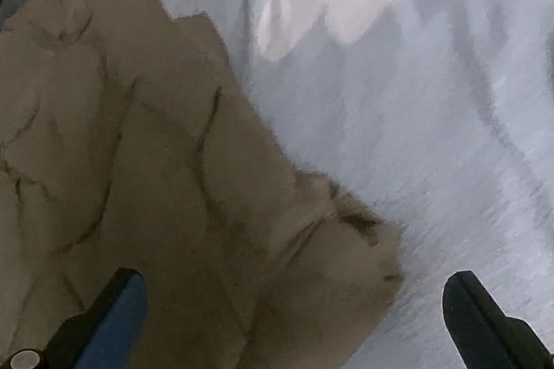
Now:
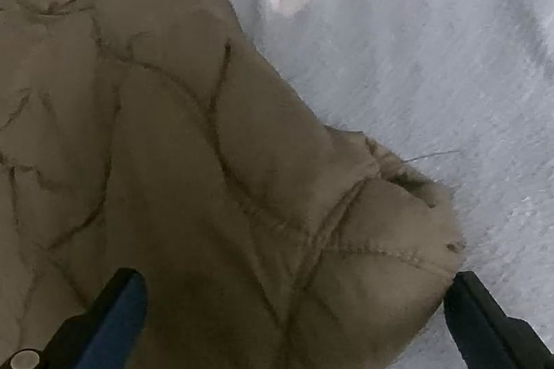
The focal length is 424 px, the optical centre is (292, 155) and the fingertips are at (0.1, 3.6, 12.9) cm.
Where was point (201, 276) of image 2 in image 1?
[180, 289]
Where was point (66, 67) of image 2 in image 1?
[72, 93]
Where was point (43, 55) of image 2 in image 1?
[50, 78]
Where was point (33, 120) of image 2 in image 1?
[39, 137]
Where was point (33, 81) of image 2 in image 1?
[41, 101]
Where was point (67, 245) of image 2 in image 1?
[66, 254]
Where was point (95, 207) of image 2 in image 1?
[93, 223]
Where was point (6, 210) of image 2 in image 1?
[10, 218]
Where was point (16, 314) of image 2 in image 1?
[14, 315]
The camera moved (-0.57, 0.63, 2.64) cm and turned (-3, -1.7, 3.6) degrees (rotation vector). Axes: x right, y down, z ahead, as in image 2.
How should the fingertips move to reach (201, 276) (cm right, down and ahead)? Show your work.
Match in image 1: (180, 289)
Lens distortion: small
Without the rotation = (180, 289) rotated by (3, 1.7, -3.6) degrees = (203, 270)
Shift in y = 270 - 276 = -6 px, too small to triangulate
Depth by eye ≈ 12.2 cm
Right of the camera ≈ -2.8 cm
Down from the camera ≈ 3.6 cm
Offset = (right, down, depth) - fingertips = (-2.8, 3.6, 12.2) - (0.1, 3.6, 12.9) = (-2.9, 0.0, -0.7) cm
Between the fingers? maybe
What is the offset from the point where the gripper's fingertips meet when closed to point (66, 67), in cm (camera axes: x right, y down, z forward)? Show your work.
Match in image 1: (72, 93)
Lens distortion: too large to triangulate
Depth by eye ≈ 17.5 cm
Right of the camera ≈ -10.6 cm
Down from the camera ≈ -4.1 cm
Offset = (right, down, depth) - fingertips = (-10.6, -4.1, 17.5) - (0.1, 3.6, 12.9) = (-10.7, -7.7, 4.6) cm
Between the fingers? no
